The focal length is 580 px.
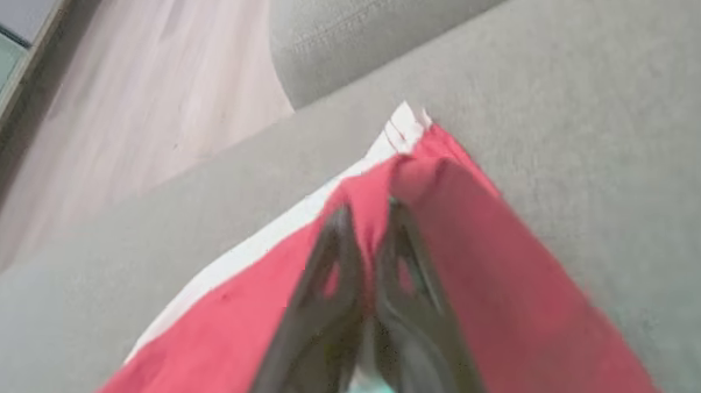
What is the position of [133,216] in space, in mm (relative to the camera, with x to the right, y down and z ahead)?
(-158, 15, 421)

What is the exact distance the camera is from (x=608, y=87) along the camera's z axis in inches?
7.87

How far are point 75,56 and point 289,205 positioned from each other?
97.70 inches

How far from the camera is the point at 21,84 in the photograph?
2238 mm

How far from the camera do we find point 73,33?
2673mm

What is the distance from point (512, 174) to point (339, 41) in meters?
0.283

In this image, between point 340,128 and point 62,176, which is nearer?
point 340,128

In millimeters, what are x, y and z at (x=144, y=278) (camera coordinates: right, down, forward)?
(-124, 49, 350)

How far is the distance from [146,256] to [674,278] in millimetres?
306

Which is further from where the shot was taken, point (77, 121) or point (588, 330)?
point (77, 121)

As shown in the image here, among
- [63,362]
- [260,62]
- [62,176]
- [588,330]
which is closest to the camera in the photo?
[588,330]

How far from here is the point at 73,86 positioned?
2.213 m

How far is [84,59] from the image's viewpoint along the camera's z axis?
7.597 feet

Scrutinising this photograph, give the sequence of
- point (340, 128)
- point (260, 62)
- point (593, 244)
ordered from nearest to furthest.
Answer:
point (593, 244) → point (340, 128) → point (260, 62)

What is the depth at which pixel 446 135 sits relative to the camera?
237 mm

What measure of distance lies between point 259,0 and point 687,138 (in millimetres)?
1401

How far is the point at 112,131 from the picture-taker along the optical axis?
5.525 ft

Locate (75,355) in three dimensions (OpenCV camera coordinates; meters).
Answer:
(-0.170, 0.098, 0.360)

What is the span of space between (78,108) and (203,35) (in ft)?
2.393

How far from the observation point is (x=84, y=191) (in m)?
1.600

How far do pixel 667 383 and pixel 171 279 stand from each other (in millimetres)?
256

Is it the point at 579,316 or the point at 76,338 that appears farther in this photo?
the point at 76,338

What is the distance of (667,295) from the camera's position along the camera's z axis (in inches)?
5.99
